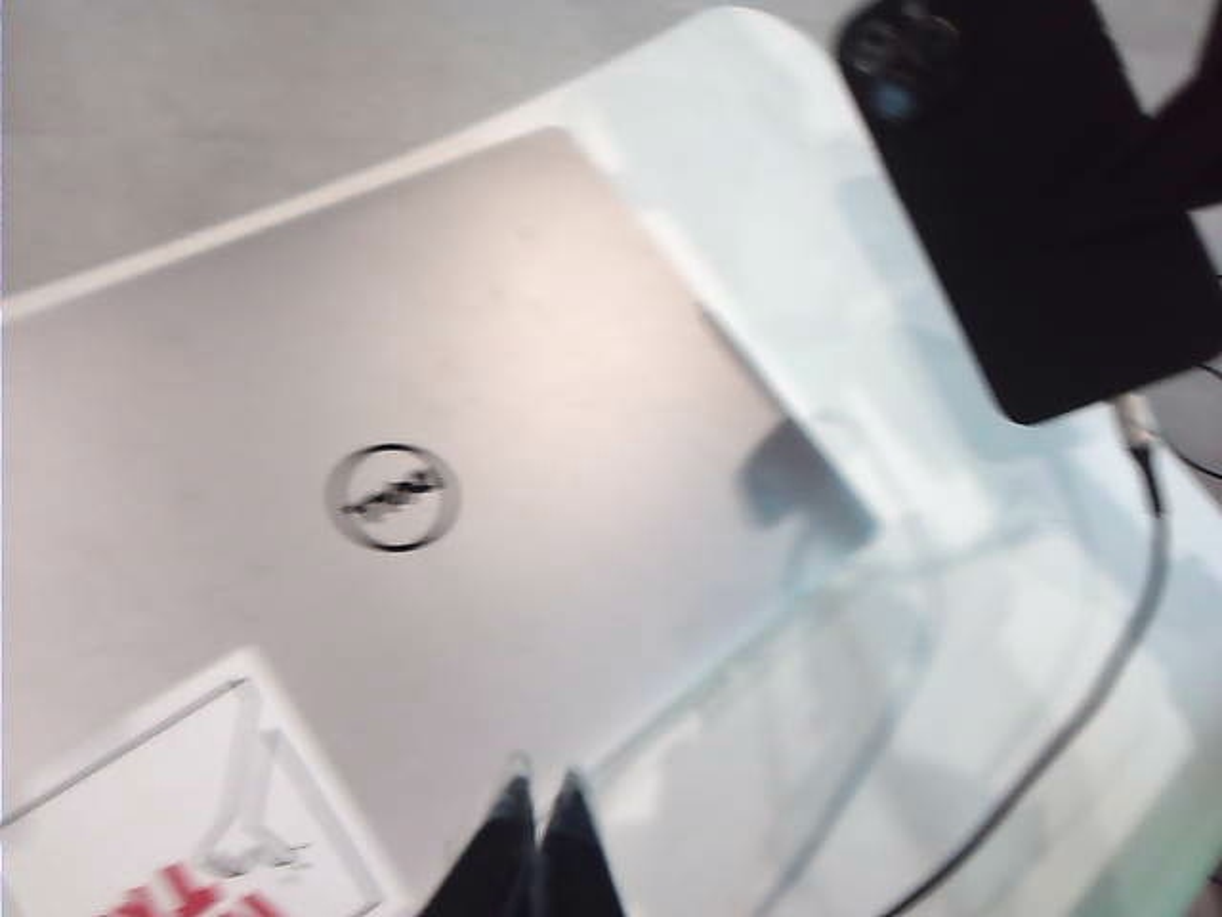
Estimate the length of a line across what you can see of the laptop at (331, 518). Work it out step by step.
Real size: about 20.7 cm
Edges: (143, 276), (511, 751)
Size in pixels = sqrt((511 - 143)^2 + (751 - 276)^2) = 601 px
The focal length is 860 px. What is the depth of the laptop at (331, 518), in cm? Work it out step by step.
Distance from the camera = focal length * real size / size in pixels = 860 * 20.7 / 601 = 29.6 cm
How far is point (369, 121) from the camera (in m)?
1.235
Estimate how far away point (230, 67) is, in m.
1.200
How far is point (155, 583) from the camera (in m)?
0.267
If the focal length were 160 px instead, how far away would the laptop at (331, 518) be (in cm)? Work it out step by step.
Distance from the camera = focal length * real size / size in pixels = 160 * 20.7 / 601 = 5.5 cm
